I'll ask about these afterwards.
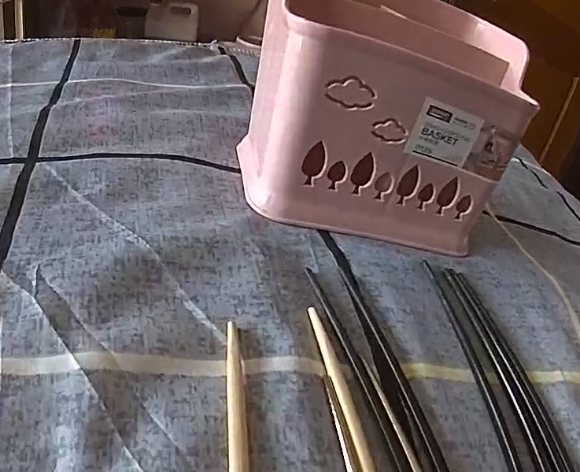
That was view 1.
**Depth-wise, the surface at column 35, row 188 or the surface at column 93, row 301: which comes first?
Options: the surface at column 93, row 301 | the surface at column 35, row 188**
the surface at column 93, row 301

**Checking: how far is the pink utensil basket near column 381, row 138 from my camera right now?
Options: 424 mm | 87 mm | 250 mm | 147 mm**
250 mm

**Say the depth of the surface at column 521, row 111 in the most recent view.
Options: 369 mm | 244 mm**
244 mm

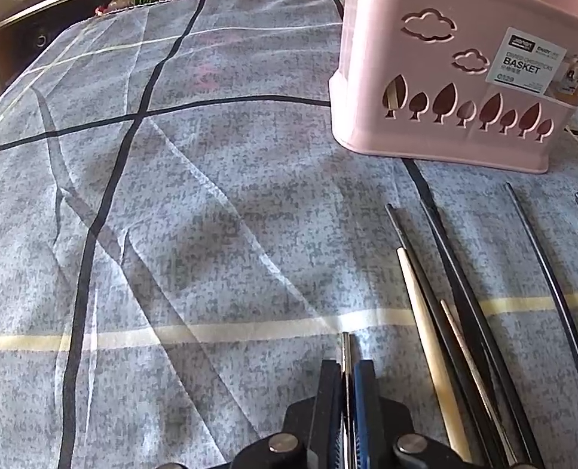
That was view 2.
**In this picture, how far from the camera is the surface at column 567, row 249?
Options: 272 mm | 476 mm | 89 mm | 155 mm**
155 mm

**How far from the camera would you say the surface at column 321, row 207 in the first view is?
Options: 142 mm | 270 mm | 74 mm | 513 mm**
270 mm

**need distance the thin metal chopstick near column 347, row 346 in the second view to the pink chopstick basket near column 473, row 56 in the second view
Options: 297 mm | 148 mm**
148 mm

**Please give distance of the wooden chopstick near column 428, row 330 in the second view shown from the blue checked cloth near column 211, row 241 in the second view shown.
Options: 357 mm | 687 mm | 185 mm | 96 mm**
96 mm

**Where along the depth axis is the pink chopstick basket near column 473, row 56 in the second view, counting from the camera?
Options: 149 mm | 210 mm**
149 mm

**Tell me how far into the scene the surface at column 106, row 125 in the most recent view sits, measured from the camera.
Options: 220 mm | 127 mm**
220 mm

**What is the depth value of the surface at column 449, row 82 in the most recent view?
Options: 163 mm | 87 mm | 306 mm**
163 mm

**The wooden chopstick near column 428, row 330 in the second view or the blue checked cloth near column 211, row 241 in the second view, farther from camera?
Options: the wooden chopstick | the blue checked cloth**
the blue checked cloth

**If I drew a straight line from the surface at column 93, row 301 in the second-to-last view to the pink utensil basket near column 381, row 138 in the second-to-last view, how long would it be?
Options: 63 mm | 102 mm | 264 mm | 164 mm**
164 mm

